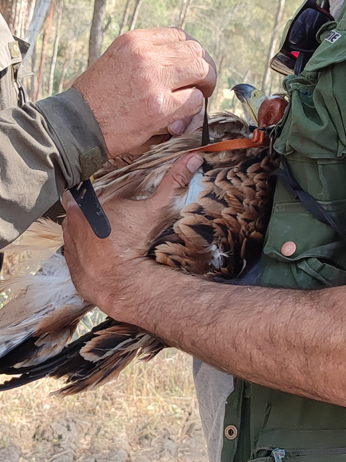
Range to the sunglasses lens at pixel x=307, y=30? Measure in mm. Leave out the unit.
723
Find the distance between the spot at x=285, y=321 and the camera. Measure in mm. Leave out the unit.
616
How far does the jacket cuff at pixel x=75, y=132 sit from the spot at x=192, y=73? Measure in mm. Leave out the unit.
124
